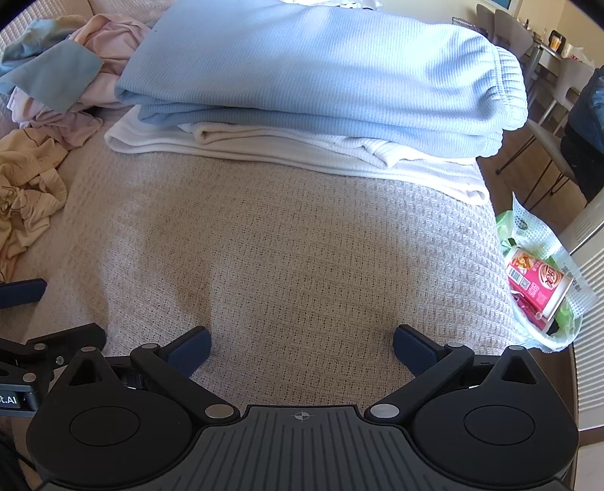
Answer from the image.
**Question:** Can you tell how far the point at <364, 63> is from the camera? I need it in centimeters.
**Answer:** 18.1

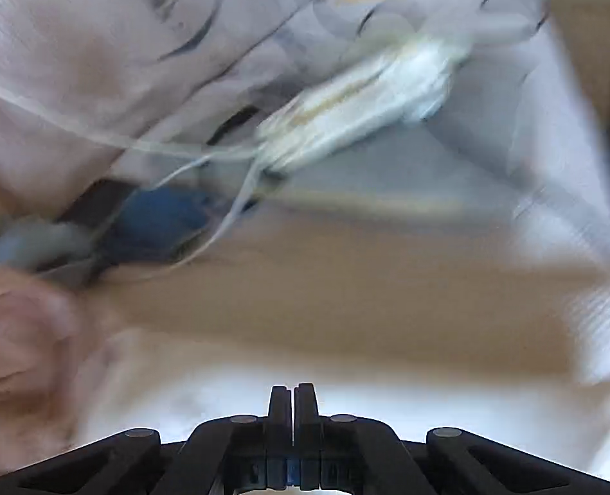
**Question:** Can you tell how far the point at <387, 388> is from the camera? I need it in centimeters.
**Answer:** 21.5

